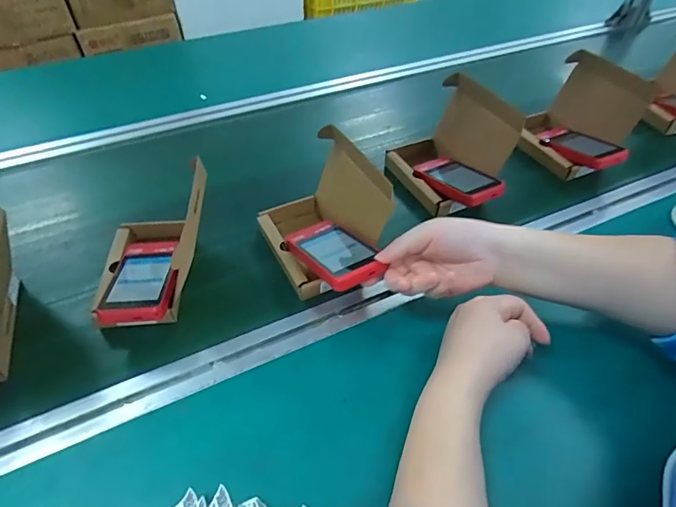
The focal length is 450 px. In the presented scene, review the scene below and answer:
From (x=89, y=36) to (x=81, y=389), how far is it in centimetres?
194.7

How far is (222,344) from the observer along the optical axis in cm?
45.4

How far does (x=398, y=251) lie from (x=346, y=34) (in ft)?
3.360

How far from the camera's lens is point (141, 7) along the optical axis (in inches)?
80.13

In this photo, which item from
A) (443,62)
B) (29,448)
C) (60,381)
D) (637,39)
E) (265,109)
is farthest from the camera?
(637,39)

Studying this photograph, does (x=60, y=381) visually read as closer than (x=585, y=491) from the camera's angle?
No

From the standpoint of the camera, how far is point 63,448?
15.22 inches

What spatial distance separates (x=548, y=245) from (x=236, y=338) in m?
0.317

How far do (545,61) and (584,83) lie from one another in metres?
0.339

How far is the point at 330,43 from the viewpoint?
1.243m

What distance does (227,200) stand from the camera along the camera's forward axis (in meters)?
0.648

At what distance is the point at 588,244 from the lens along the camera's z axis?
0.408 meters

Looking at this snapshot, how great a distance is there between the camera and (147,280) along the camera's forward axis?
18.56 inches

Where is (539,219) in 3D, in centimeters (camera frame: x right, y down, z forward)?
(27.0, -4.6, 59.8)

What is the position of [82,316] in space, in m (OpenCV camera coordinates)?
(-0.281, 0.070, 0.491)

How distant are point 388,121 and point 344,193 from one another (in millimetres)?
289

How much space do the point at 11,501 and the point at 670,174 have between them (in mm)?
892

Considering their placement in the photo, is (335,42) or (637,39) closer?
(637,39)

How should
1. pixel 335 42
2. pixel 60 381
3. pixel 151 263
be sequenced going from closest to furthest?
pixel 60 381
pixel 151 263
pixel 335 42

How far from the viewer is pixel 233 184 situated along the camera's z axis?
674 millimetres

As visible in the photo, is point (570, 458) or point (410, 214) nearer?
point (570, 458)

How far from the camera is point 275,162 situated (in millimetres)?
715

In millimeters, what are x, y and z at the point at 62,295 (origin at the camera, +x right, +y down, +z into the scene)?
(-313, 48, 508)
